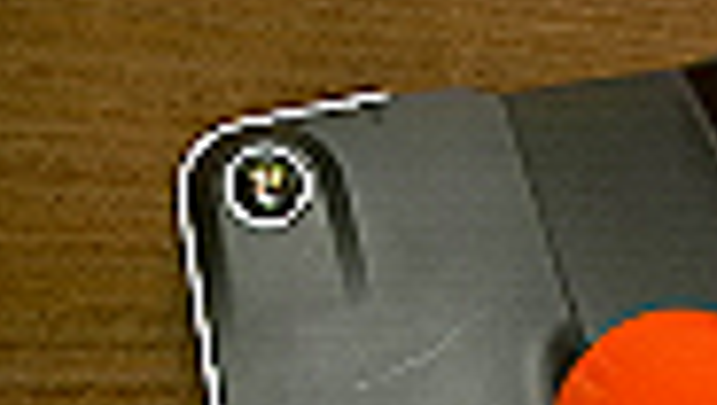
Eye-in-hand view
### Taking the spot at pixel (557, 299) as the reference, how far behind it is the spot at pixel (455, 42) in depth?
about 16.2 cm

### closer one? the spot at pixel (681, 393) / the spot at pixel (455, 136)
the spot at pixel (681, 393)

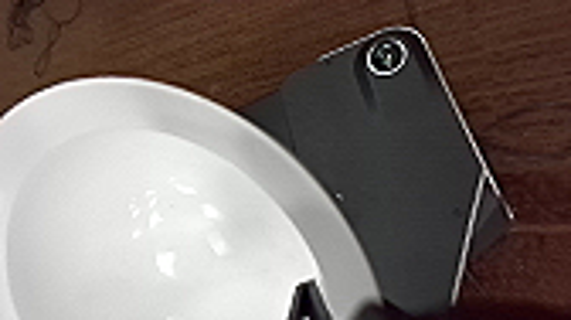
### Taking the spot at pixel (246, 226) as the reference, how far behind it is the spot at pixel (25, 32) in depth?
about 88.0 cm

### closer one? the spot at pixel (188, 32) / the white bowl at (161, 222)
the white bowl at (161, 222)

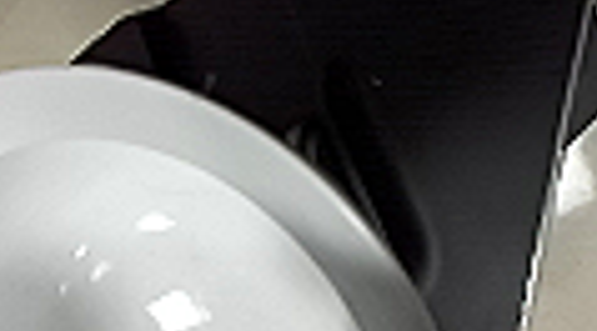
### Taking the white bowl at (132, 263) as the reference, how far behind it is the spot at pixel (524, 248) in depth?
about 19.1 cm

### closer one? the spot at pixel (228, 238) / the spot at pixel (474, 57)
the spot at pixel (228, 238)

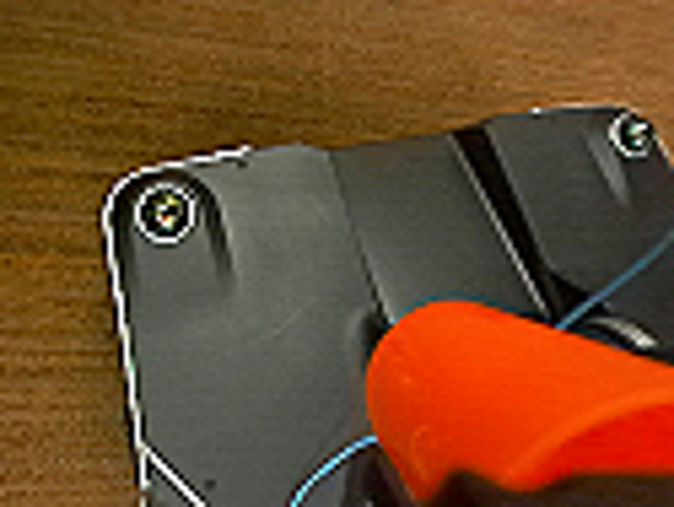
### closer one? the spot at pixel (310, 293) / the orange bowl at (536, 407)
the orange bowl at (536, 407)

